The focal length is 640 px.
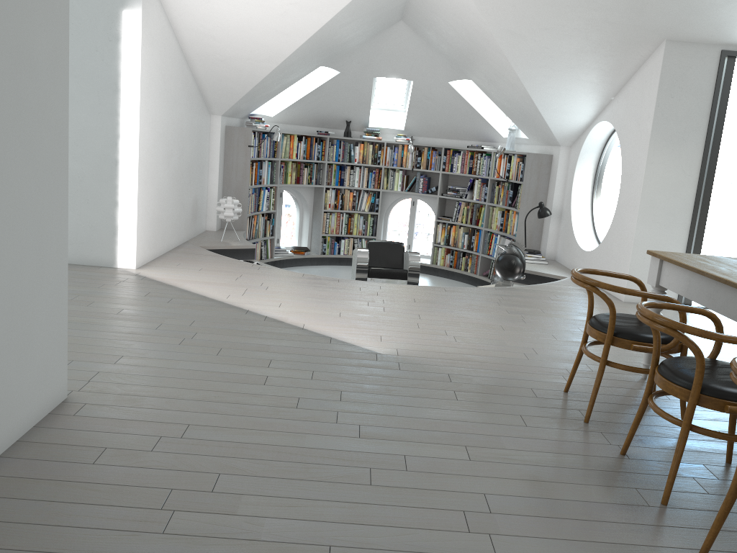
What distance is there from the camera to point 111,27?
5.37 metres

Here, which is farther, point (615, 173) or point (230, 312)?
point (615, 173)

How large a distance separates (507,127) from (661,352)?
6.72 metres

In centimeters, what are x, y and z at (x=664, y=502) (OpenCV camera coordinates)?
(116, 96, 250)

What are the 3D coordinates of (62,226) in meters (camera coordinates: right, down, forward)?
(-1.34, -0.14, 2.79)

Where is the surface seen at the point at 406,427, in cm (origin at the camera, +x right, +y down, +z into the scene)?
(18, 80, 299)

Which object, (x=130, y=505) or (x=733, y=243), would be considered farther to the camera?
(x=733, y=243)

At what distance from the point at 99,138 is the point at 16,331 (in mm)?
3461

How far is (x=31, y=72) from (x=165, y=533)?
5.75 feet

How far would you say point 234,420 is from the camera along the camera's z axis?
2900 mm

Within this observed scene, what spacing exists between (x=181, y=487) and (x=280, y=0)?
15.0 feet

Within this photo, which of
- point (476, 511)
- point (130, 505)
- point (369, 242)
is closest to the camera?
point (130, 505)

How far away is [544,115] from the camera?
7.39 meters

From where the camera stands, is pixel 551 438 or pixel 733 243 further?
pixel 733 243

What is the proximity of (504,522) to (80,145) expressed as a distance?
15.8 ft

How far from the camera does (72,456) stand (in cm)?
247

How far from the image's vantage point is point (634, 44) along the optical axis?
5.90 meters

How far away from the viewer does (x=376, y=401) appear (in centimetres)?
326

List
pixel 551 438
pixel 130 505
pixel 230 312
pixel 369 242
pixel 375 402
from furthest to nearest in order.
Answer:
1. pixel 369 242
2. pixel 230 312
3. pixel 375 402
4. pixel 551 438
5. pixel 130 505

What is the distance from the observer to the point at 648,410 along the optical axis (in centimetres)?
347

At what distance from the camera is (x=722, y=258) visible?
12.6ft

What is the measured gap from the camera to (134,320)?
14.0ft

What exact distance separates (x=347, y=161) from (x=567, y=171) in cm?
349
